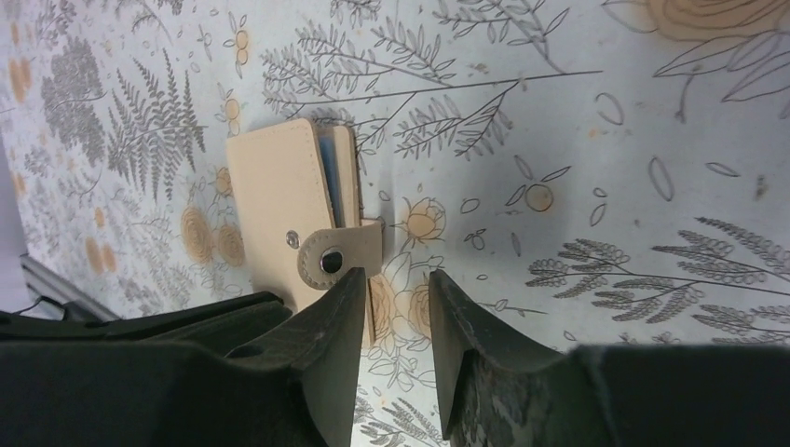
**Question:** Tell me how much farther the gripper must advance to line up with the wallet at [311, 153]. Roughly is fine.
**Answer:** 2 in.

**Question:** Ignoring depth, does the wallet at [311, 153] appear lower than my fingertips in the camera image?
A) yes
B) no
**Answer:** B

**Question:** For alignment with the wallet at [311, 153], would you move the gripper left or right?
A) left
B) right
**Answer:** A

